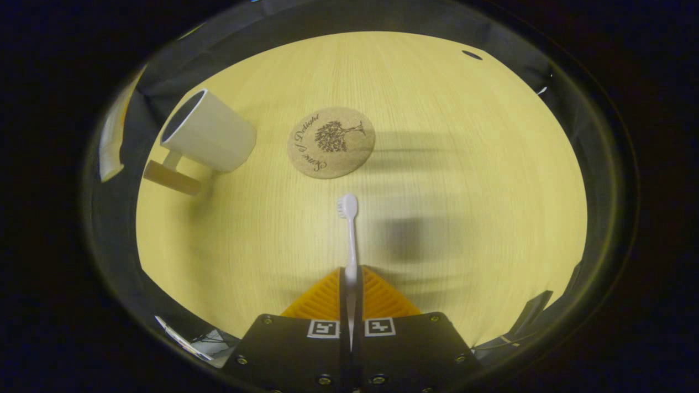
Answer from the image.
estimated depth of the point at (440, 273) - 14 centimeters
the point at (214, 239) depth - 18 centimeters
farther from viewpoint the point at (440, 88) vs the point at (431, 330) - The point at (440, 88)
